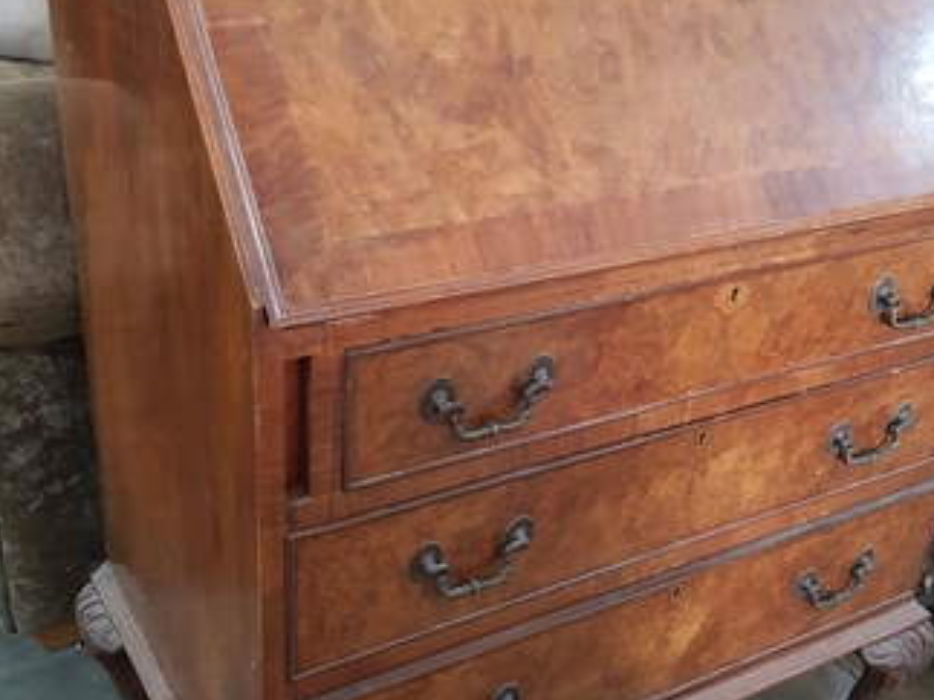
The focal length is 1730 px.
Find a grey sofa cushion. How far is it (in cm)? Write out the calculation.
Position in the image: (18, 209)
Edges: (10, 62), (24, 342)
Apparent size = sqrt((24 - 10)**2 + (342 - 62)**2) = 280 px
True size ~ 28.9 cm
Distance = focal length * true size / apparent size = 1730 * 28.9 / 280 = 178.6 cm
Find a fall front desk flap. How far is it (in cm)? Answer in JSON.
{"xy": [562, 10], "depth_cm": 137.8}
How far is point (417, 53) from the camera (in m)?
1.306
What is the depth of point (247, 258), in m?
1.209
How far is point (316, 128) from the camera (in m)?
1.252
